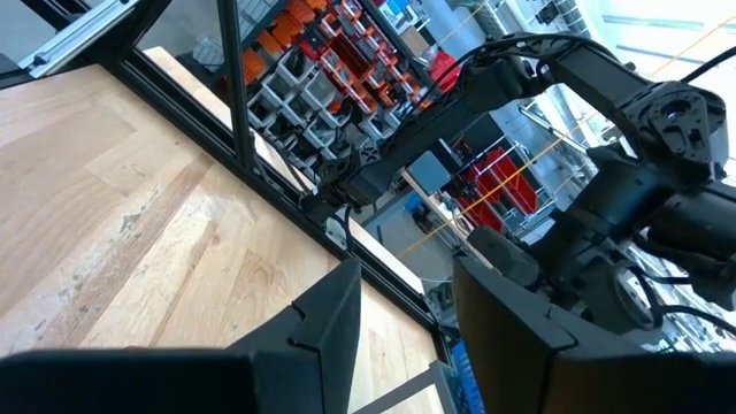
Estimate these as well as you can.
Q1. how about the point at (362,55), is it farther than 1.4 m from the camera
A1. yep

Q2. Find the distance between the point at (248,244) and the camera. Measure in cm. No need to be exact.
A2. approximately 48 cm

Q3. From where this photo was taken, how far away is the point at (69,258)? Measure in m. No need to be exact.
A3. approximately 0.29 m

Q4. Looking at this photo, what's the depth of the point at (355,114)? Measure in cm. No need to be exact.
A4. approximately 224 cm

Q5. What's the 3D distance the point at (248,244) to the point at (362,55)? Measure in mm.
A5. approximately 1873 mm

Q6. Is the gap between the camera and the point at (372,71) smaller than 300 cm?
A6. yep

